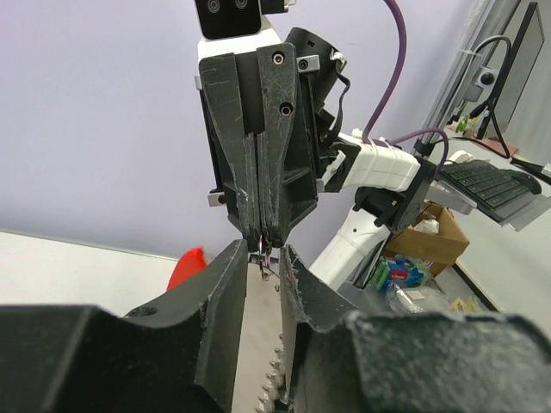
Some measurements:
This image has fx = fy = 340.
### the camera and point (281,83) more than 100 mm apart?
yep

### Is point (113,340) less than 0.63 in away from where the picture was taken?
nope

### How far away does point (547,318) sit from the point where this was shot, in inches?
76.6

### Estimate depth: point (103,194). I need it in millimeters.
769

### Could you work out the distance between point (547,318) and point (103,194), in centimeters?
239.5

